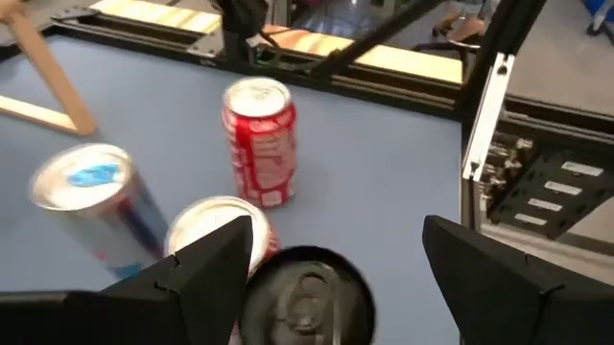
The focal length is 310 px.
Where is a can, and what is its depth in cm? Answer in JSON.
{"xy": [259, 113], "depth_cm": 24.1}
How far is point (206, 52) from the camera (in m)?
0.517
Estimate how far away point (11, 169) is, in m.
0.385
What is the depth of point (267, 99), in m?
0.253
